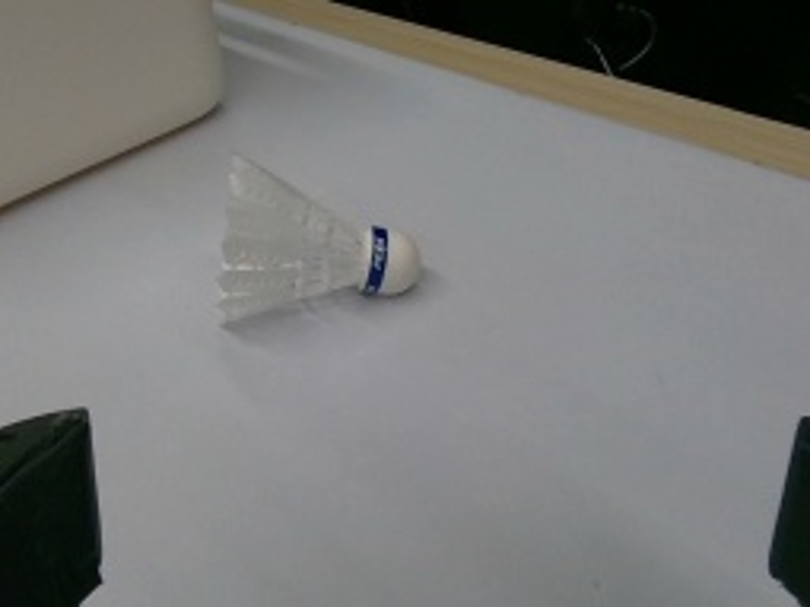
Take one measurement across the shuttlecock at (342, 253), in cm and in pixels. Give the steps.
True span ≈ 7.5 cm
Endpoints: (225, 240), (420, 263)
Span in the image = √((420 - 225)² + (263 - 240)²) = 196 px
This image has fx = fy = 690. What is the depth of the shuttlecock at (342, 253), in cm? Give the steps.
Depth = focal length · true span / span in the image = 690 · 7.5 / 196 = 26.4 cm
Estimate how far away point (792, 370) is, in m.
0.229
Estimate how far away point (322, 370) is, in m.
0.251
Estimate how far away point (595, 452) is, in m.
0.215
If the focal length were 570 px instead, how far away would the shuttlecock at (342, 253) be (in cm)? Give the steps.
Depth = focal length · true span / span in the image = 570 · 7.5 / 196 = 21.8 cm
